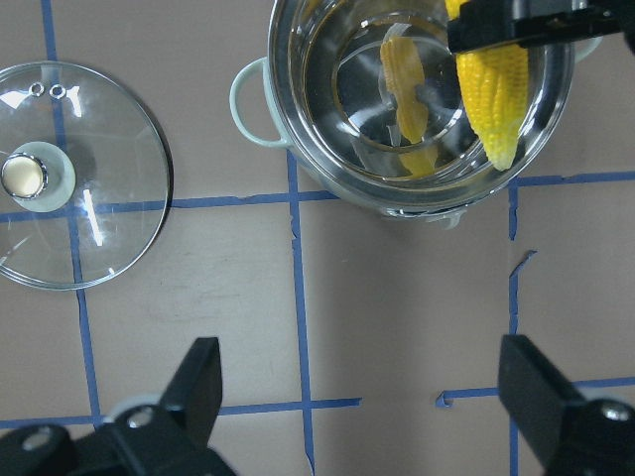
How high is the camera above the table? 50.6 cm.
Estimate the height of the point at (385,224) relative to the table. 0.0 cm.
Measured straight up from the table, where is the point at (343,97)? 3.9 cm.
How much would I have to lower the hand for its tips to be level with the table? 35.3 cm.
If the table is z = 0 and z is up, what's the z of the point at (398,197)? 13.4 cm.
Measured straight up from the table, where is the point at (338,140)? 4.6 cm.
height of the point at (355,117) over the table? 3.9 cm.
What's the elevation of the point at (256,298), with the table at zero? 0.0 cm.
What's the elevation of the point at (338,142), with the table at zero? 4.6 cm.
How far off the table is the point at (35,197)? 5.7 cm.
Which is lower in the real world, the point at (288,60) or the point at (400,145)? The point at (400,145).
